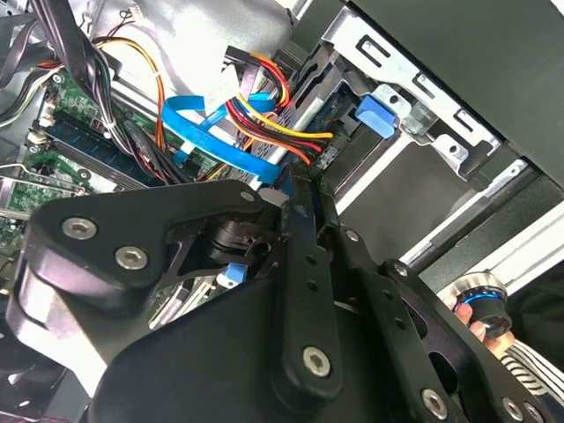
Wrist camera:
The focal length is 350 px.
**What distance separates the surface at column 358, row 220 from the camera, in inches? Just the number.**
10

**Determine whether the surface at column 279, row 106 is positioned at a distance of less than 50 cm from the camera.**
Yep.

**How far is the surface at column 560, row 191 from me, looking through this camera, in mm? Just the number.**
142

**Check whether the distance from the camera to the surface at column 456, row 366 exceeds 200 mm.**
Nope.

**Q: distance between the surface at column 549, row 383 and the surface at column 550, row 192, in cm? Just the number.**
71

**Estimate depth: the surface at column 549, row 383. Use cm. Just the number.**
64

